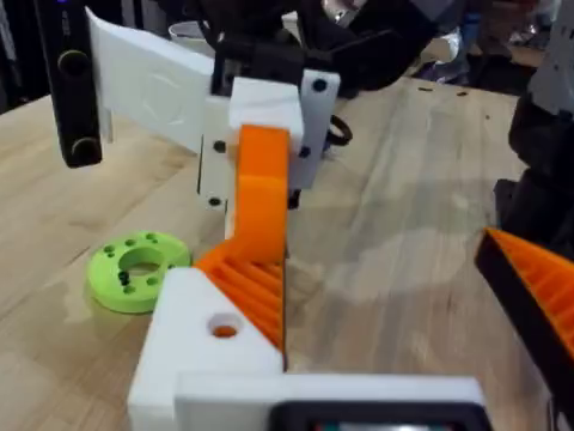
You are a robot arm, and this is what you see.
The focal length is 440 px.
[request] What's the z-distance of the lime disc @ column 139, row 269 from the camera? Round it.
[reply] 0.39 m
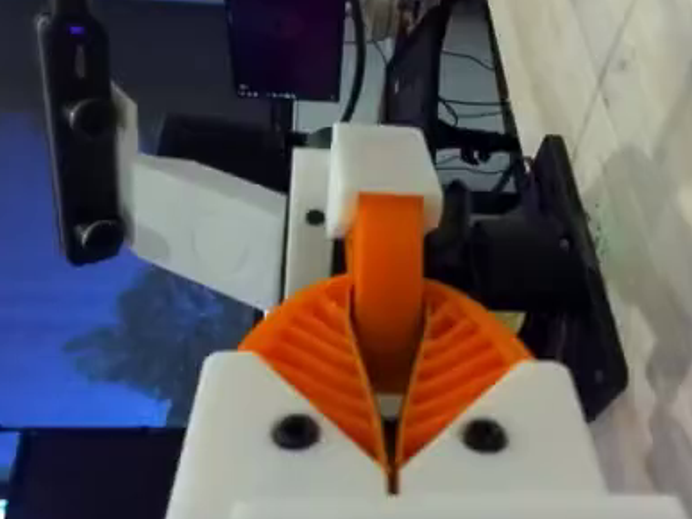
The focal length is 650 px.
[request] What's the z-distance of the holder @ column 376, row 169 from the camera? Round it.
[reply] 0.21 m
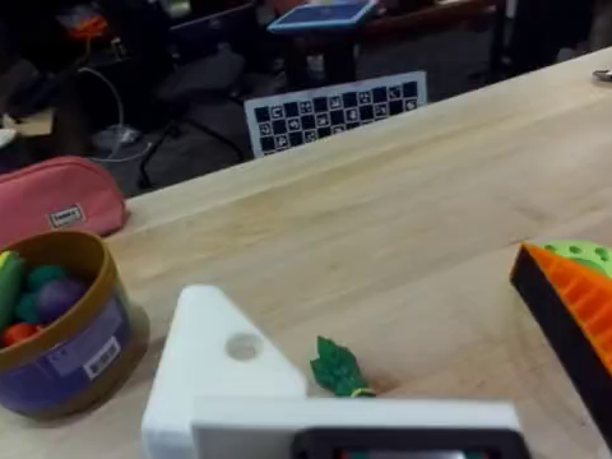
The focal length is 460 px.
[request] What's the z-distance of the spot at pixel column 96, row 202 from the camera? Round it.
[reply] 0.56 m
